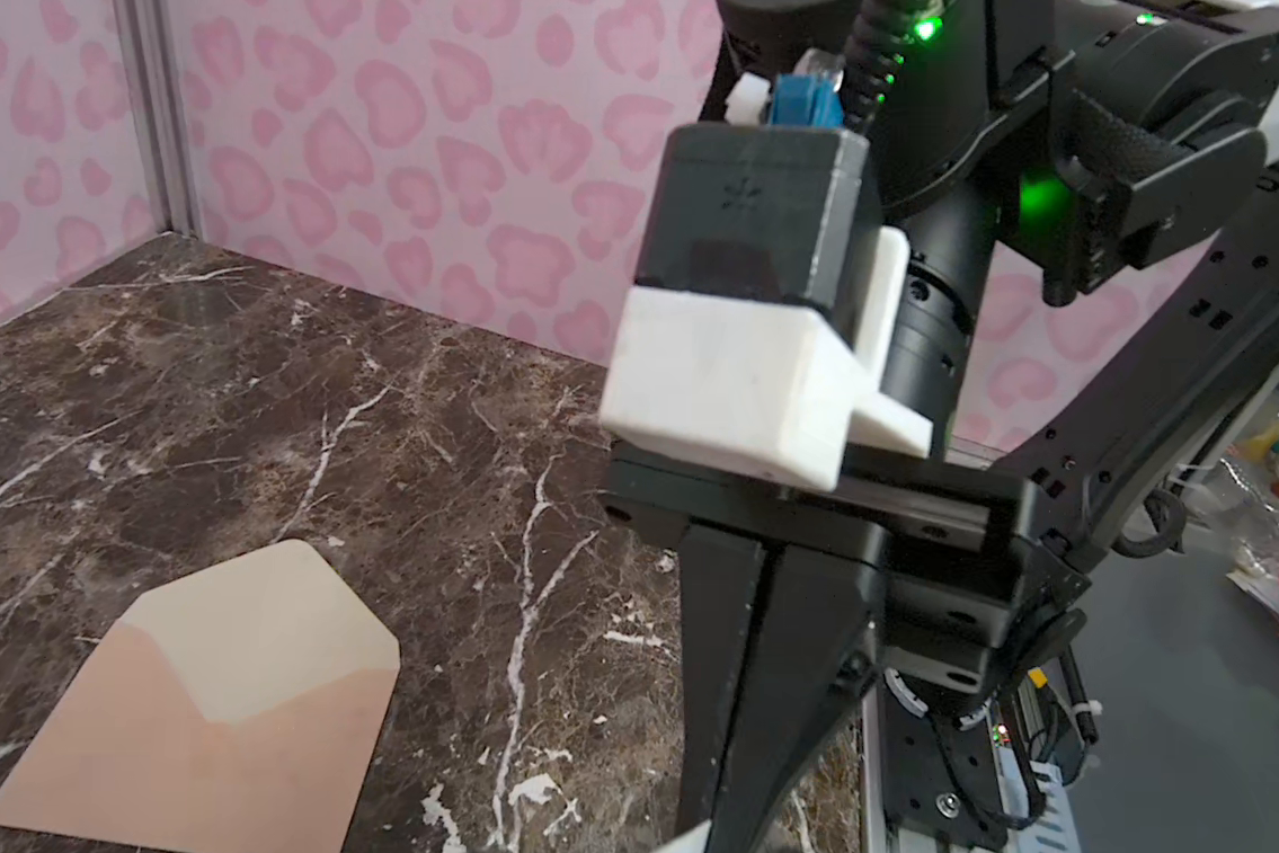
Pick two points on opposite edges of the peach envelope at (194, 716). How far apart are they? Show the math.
True span ≈ 16.0 cm
Endpoints: (175, 851), (217, 565)
Span in the image = √((217 - 175)² + (851 - 565)²) = 289 px
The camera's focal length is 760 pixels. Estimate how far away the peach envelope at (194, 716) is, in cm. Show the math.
Depth = focal length · true span / span in the image = 760 · 16.0 / 289 = 42.1 cm
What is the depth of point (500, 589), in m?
0.51
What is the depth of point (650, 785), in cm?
42.5
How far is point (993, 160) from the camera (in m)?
0.22
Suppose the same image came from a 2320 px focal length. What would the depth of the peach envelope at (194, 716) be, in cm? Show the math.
Depth = focal length · true span / span in the image = 2320 · 16.0 / 289 = 128.4 cm
